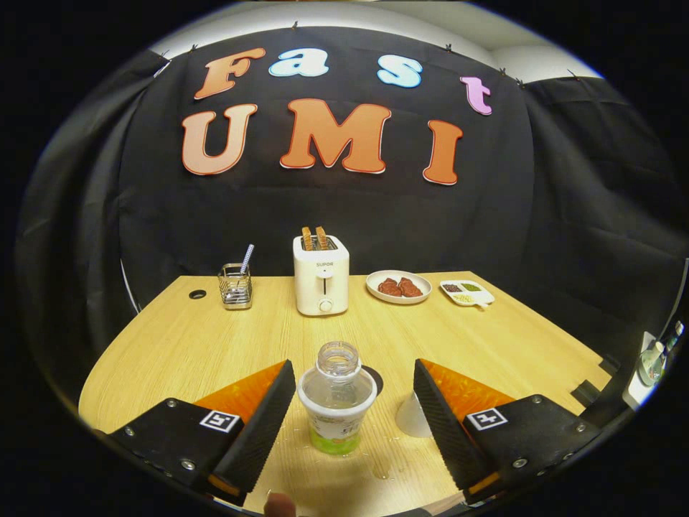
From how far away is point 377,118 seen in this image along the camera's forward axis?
25.37 inches

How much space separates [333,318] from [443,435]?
0.423 meters

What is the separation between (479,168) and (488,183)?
8.3 centimetres

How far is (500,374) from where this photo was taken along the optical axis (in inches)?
11.57

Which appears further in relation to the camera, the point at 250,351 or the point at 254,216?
the point at 254,216

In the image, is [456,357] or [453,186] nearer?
[456,357]

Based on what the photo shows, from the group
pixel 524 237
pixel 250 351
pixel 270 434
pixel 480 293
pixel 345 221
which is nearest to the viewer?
pixel 270 434

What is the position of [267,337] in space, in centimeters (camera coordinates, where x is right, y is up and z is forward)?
(-14.4, -16.4, 39.6)

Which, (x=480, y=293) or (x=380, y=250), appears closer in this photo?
(x=480, y=293)

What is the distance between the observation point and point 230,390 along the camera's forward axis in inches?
3.67

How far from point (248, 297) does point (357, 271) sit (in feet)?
1.341

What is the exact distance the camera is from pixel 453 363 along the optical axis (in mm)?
342

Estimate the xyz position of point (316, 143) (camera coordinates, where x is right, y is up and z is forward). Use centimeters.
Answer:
(-9.1, 40.6, 64.6)

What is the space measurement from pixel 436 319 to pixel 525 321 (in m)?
0.261

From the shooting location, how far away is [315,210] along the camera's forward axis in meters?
0.713

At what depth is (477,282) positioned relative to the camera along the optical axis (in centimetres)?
71.4

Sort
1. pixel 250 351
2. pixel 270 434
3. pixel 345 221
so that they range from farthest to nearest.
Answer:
pixel 345 221 → pixel 250 351 → pixel 270 434

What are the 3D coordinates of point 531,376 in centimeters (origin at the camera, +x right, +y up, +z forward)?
(33.4, -24.0, 26.6)

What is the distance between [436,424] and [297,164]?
2.428 ft

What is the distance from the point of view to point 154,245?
0.640 meters

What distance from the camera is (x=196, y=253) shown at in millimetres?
687

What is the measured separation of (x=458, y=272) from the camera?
31.77 inches

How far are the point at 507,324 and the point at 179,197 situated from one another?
41.27 inches
